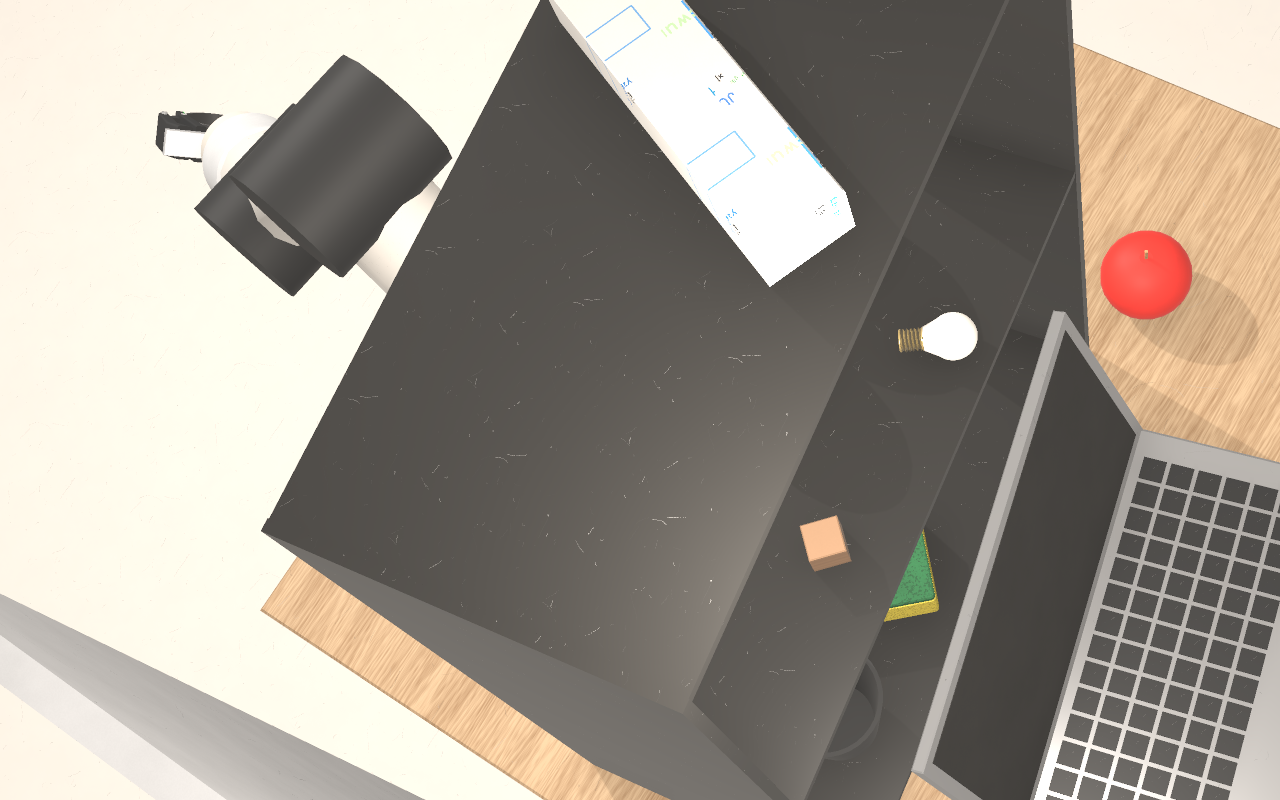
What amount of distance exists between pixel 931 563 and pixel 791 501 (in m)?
0.291

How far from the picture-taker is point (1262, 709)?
1.244 meters

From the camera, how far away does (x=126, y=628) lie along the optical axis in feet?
8.172

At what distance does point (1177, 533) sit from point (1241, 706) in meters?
0.125

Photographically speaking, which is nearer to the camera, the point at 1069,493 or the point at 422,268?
the point at 422,268

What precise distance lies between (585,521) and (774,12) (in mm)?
254

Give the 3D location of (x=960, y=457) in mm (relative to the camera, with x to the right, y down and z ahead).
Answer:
(232, 42, 1361)

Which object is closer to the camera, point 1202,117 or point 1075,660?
point 1075,660

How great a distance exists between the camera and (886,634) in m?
1.328

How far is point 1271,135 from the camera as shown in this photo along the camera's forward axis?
1400 mm

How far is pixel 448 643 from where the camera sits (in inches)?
37.13

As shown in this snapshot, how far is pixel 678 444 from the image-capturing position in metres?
0.802

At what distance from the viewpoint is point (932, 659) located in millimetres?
1314

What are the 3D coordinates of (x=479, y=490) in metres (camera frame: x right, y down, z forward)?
(-0.069, 0.039, 0.816)

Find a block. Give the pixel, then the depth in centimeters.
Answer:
(825, 543), 104.4 centimeters

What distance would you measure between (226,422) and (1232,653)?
5.339 ft

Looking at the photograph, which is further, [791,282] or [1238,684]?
[1238,684]

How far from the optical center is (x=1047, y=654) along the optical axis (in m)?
1.241
